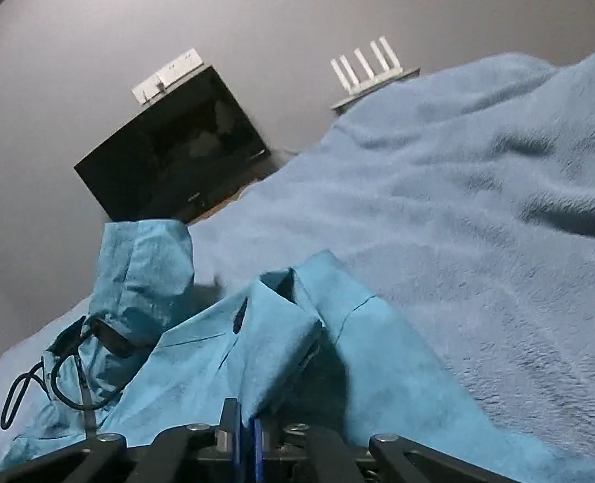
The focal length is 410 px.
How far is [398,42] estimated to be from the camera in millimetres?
1736

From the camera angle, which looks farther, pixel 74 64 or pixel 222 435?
pixel 74 64

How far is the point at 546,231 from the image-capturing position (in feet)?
0.789

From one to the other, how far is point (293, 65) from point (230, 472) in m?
1.877

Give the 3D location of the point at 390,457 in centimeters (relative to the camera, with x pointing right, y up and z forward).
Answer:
(2.1, -4.4, 7.7)

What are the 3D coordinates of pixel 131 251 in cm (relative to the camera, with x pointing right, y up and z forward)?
(-17.6, -0.7, 42.6)

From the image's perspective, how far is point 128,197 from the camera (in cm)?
171.6

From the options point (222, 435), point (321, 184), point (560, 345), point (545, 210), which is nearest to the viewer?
point (222, 435)

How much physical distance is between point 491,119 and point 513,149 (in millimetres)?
71

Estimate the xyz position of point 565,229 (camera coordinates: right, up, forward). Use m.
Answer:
(0.179, 0.016, 0.238)

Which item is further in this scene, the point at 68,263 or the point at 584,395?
the point at 68,263

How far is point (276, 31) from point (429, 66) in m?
0.702

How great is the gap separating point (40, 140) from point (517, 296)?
7.255ft

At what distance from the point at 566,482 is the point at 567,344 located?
2.94 inches

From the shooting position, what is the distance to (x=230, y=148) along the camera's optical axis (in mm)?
1704

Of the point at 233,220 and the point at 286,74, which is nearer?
the point at 233,220

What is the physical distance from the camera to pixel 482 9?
168.5 cm

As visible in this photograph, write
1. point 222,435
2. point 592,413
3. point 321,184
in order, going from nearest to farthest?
point 222,435
point 592,413
point 321,184

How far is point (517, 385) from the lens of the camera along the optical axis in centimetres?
16.9

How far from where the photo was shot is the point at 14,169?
1.848 metres

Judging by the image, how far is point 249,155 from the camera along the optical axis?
172.0cm

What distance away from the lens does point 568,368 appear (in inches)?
6.11

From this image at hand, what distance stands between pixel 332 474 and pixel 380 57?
193.9 centimetres
